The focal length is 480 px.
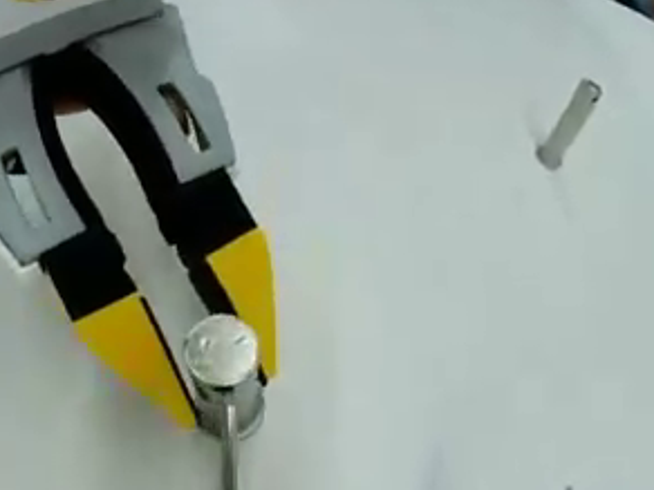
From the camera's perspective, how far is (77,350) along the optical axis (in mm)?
169

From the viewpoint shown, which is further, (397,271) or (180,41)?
(397,271)

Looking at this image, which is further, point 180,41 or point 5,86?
point 180,41

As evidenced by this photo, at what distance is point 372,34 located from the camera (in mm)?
321

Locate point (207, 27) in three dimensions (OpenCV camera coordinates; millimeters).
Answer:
(-75, -157, 304)

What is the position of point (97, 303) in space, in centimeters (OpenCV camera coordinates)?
(-6.2, 1.5, 11.7)

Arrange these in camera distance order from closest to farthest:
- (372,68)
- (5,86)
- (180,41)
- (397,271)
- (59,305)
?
(5,86) < (180,41) < (59,305) < (397,271) < (372,68)

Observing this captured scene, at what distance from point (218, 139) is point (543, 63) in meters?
0.32

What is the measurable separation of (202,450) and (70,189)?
0.10 metres

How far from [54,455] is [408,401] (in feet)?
0.46

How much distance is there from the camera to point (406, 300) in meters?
0.20

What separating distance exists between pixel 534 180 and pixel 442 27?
15.8 centimetres

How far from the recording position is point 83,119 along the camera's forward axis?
242 millimetres

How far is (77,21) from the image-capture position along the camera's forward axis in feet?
0.36

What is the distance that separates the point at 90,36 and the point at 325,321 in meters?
0.14

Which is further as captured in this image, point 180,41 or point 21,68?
point 180,41

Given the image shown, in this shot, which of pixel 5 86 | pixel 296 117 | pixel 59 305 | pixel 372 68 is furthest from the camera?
pixel 372 68

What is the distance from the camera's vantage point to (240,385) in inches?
4.45

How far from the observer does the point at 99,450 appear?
14.9 centimetres

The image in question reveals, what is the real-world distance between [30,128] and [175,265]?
0.313 ft

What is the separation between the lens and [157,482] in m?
0.15

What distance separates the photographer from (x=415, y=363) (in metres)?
0.19

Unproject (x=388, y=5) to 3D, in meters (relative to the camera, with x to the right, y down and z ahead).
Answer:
(0.059, -0.196, 0.353)
